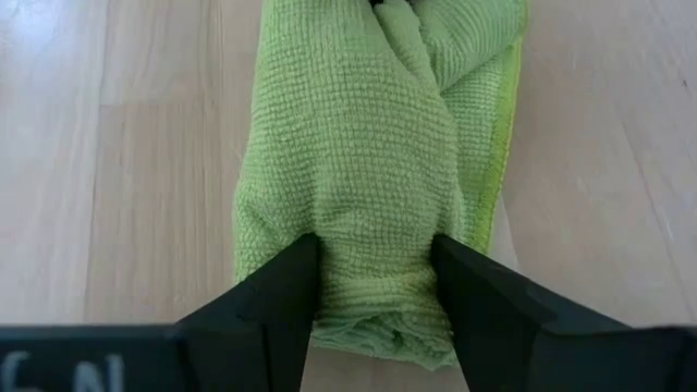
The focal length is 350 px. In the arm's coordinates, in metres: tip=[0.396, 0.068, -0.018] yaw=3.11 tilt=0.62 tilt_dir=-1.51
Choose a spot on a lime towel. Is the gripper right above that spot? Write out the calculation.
Lime towel: pixel (359, 186)
Where the gripper would land: (382, 257)
Gap right in the picture ~ -0.007 m
Gap up in the picture ~ 0.018 m
Picture right, in the arm's axes = (cos(yaw), sin(yaw)) = (cos(3.11), sin(3.11)) = (-1.000, 0.032)
Picture up, in the arm's axes = (-sin(yaw), cos(yaw)) = (-0.032, -1.000)
Move = gap right * picture right + gap up * picture up = -0.007 * (-1.000, 0.032) + 0.018 * (-0.032, -1.000) = (0.006, -0.018) m
Target = tip + move = (0.396, 0.068) + (0.006, -0.018) = (0.402, 0.050) m
Distance to move = sqrt(0.006**2 + (-0.018)**2) = 0.019 m
Lined up (within 0.02 m)? 0.019 < 0.02, so yes
